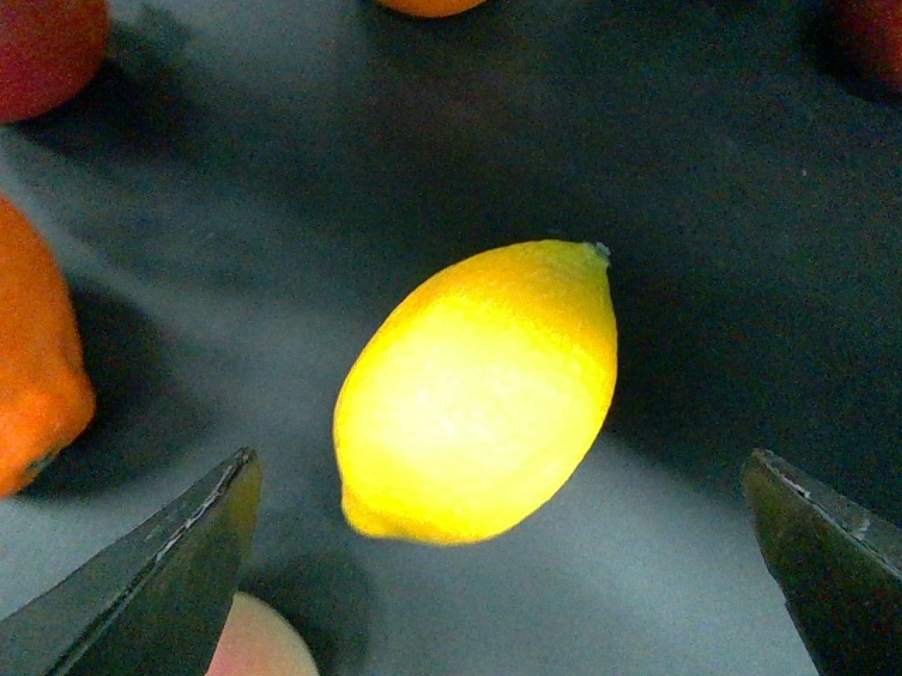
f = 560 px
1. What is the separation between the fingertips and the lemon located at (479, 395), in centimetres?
About 2.4 centimetres
